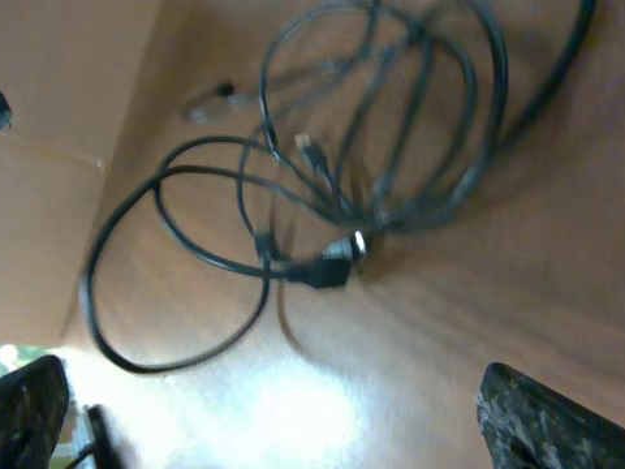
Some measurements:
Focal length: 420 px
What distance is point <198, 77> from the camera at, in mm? Maybe 570 mm.
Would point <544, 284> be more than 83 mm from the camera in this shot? Yes.
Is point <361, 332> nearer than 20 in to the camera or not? Yes.
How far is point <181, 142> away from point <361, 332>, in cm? Around 41.3 cm.
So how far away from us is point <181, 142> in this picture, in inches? Somewhere near 22.2 in.
